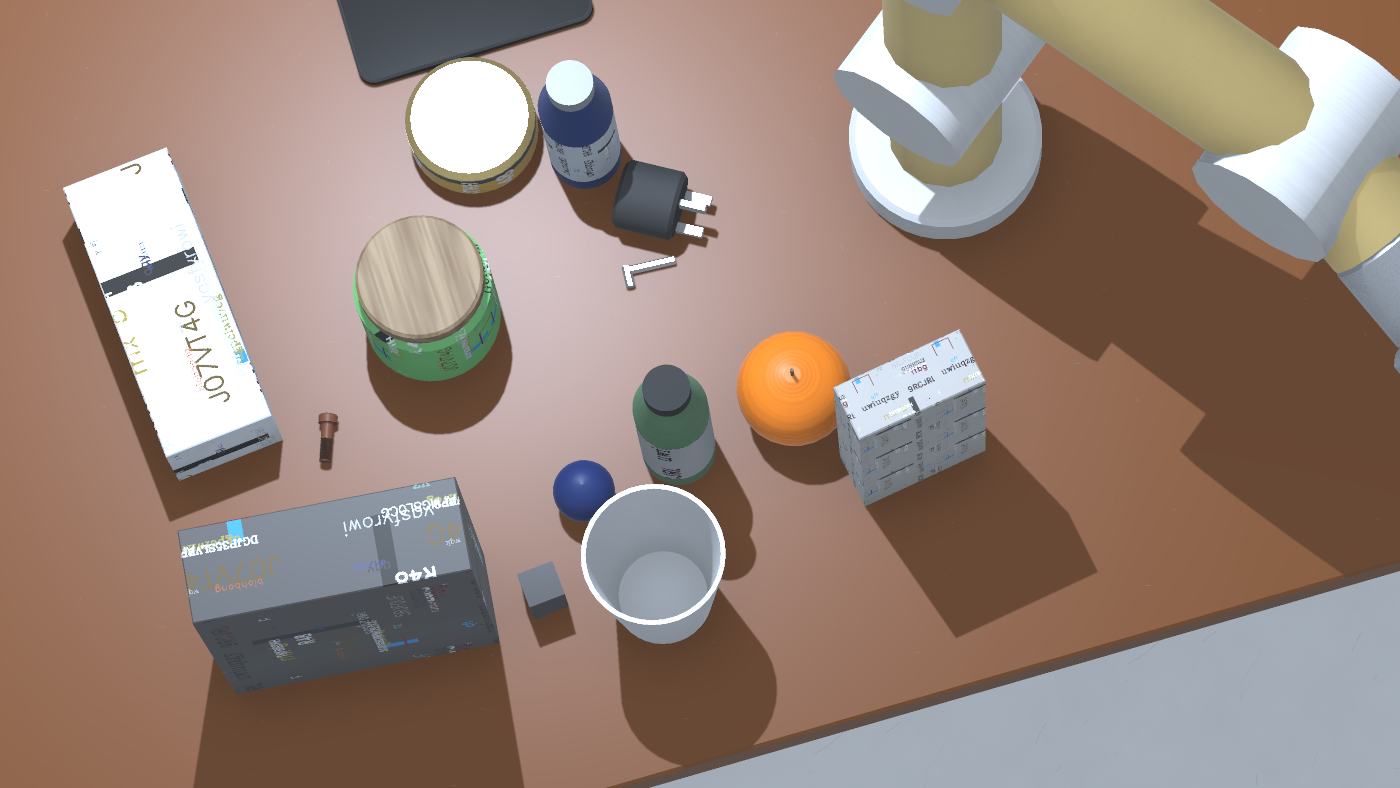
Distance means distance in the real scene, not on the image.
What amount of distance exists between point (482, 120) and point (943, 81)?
370mm

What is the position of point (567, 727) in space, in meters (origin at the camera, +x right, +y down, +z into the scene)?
(-0.084, 0.212, 3.459)

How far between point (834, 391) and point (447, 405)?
304 millimetres

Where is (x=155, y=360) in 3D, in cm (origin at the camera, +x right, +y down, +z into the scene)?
(-34.8, -2.1, 347.4)

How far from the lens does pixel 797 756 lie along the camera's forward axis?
4.365 meters

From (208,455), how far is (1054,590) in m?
0.548

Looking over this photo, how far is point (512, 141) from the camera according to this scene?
3529 mm

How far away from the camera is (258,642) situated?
3.357 m

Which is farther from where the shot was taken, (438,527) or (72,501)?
(72,501)

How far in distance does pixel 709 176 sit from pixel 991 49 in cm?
31.9

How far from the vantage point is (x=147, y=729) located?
3473 mm

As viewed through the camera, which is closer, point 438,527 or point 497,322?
point 438,527

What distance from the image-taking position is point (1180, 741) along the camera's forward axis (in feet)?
14.282

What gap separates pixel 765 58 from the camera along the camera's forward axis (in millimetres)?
3572

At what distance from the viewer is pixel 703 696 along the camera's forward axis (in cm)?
346.0

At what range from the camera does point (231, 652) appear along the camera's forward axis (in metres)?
3.369
